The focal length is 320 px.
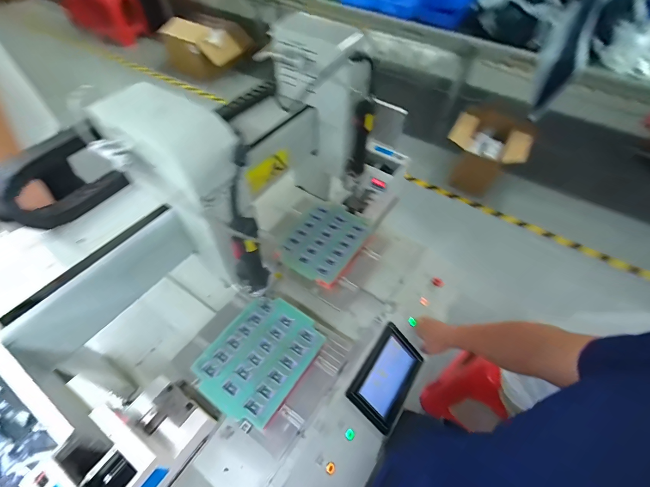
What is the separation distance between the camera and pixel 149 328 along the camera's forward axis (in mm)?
719

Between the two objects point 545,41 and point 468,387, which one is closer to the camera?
point 468,387

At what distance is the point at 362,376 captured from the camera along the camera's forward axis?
2.433 ft

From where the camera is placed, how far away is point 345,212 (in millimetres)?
850

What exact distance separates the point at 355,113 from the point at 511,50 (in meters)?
1.606

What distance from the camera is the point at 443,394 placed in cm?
123.5

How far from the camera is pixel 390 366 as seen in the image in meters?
0.765

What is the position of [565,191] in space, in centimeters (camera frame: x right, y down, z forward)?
(140.1, -30.1, 187.9)

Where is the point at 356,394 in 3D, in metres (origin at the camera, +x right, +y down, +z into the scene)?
(0.065, 0.315, 0.669)

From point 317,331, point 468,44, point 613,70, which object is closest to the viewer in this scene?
point 317,331

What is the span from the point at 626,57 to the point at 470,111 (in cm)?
72.4

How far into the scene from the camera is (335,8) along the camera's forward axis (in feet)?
7.668

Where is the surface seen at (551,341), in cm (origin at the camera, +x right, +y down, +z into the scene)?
(33.2, 14.4, 47.2)

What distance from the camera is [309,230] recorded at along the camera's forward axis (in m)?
0.820

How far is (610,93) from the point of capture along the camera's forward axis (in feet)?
5.230

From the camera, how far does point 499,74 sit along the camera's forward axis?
6.736 feet

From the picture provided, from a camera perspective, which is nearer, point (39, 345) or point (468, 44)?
point (39, 345)

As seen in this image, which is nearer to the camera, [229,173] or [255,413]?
[229,173]

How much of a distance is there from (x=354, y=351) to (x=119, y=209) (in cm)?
53.8

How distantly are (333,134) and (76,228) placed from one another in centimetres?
49.2

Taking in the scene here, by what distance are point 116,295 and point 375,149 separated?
2.230 feet

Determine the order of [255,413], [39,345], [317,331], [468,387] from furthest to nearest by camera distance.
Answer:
[468,387] > [317,331] > [255,413] > [39,345]

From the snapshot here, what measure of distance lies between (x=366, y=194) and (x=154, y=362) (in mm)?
656
